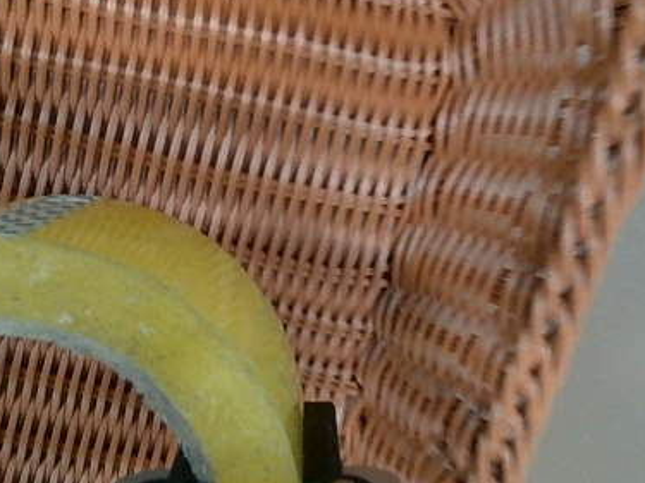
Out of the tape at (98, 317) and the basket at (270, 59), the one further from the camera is the basket.
